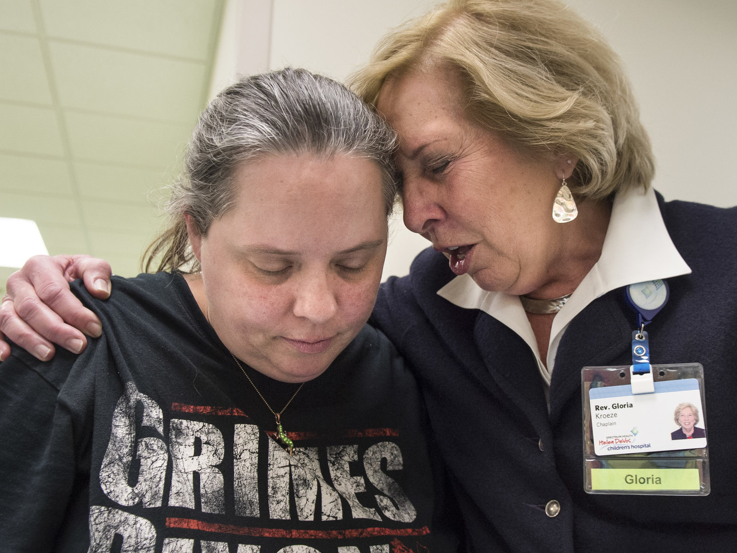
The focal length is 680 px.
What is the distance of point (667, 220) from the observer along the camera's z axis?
106 centimetres

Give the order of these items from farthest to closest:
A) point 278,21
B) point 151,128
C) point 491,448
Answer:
point 151,128 → point 278,21 → point 491,448

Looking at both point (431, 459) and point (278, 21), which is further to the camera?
point (278, 21)

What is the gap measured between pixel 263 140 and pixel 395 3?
1.28 meters

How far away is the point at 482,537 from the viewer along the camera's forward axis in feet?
3.51

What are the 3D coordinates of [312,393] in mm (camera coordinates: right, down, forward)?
(-86, 182, 1055)

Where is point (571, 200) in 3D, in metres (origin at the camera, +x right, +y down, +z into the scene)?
(0.32, -0.12, 1.07)

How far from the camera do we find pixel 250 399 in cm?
101

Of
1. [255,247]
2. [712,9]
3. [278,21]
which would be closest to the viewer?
[255,247]

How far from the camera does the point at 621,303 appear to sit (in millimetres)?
1010

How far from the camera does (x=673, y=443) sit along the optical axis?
0.90 meters

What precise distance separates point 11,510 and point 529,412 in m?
0.69

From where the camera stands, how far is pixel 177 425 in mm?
946

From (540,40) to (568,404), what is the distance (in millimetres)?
562

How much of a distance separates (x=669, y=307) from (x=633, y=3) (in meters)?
1.80

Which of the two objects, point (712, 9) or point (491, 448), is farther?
point (712, 9)

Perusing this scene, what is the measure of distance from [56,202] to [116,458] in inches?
170

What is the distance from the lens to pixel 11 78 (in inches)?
132

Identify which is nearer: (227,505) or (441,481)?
(227,505)

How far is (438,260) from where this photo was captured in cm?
127

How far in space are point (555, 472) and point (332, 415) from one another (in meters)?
0.35

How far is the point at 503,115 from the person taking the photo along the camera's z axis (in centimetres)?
102

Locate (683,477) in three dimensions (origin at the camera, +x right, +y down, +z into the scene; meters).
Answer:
(0.43, 0.27, 0.89)
